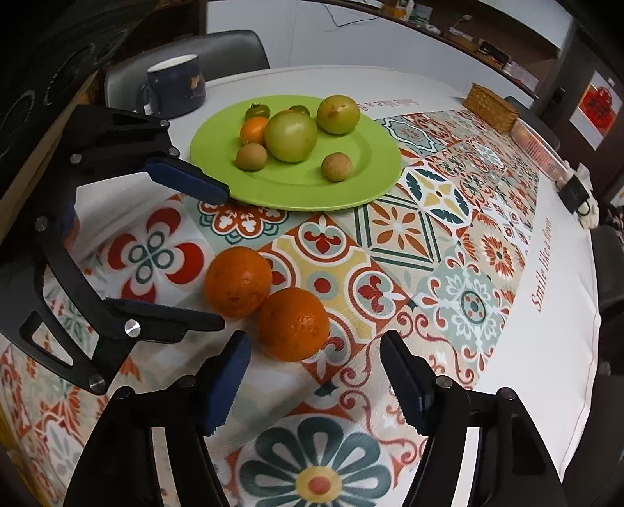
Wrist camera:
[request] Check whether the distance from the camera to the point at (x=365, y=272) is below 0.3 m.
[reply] Yes.
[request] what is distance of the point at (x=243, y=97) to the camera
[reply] 0.298 m.
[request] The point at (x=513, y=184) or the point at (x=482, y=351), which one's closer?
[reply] The point at (x=482, y=351).
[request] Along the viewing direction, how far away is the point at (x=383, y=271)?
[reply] 0.179 m.
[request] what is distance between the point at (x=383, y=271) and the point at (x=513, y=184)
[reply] 0.386 m.
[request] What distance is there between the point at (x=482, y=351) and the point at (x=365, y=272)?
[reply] 0.124 m.
